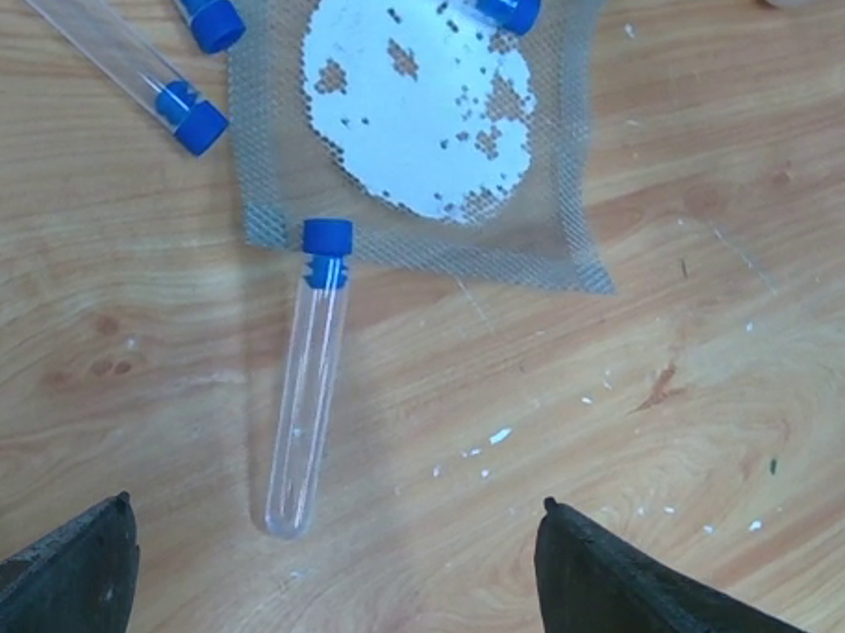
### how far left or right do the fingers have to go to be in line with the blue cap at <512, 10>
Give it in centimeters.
5.4 centimeters right or so.

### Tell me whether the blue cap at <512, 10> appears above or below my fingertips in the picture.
The blue cap at <512, 10> appears above the fingertips in the picture.

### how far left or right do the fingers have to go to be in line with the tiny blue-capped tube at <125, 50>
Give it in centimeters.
5.6 centimeters left or so.

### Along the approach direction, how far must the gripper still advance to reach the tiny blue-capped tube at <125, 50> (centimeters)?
12.5 centimeters ahead.

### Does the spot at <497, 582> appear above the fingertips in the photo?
No.

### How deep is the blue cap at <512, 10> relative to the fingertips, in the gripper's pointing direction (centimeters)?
I'd say 18.1 centimeters.

